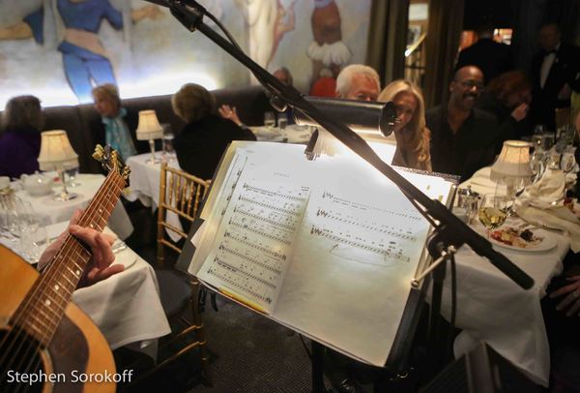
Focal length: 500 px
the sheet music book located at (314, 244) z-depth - 112.1 centimetres
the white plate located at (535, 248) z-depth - 154.9 centimetres
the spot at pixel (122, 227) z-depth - 254.9 centimetres
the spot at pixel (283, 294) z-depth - 112.3 centimetres
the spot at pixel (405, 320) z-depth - 100.0 centimetres
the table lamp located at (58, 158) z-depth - 220.8 centimetres
